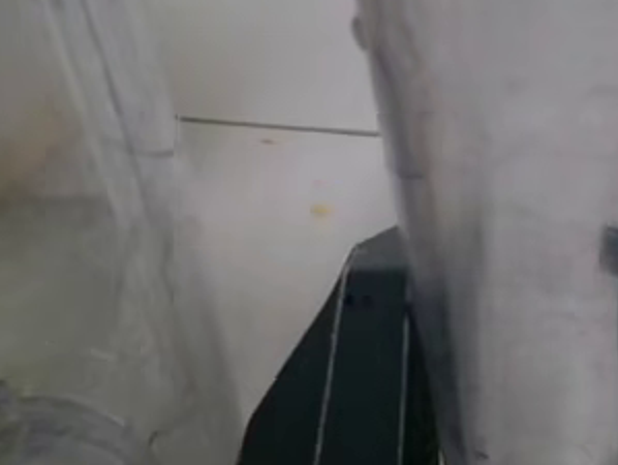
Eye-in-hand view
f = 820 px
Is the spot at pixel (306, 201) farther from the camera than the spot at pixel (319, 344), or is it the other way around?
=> the spot at pixel (306, 201)
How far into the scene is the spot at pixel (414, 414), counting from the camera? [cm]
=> 6.4 centimeters
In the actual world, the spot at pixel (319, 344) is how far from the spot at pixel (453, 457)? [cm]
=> 2.0 centimeters
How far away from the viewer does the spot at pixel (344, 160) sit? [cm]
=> 24.5 centimeters
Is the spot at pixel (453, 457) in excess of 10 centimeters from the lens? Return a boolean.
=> false
